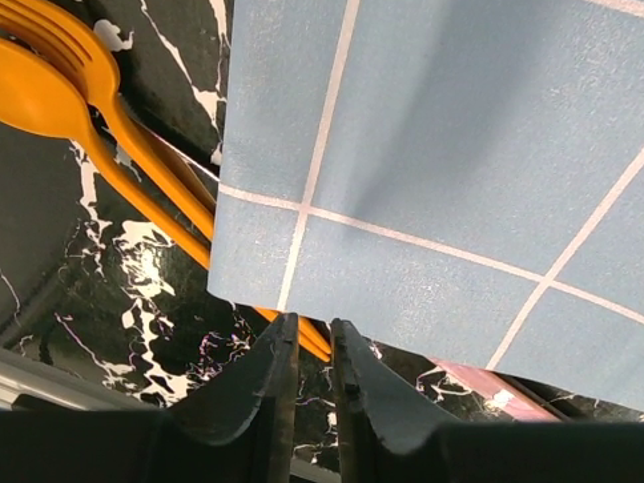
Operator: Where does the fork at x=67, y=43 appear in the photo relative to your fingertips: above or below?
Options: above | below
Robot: above
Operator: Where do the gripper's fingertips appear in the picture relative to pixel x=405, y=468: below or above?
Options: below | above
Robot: above
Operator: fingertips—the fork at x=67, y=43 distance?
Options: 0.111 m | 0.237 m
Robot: 0.111 m
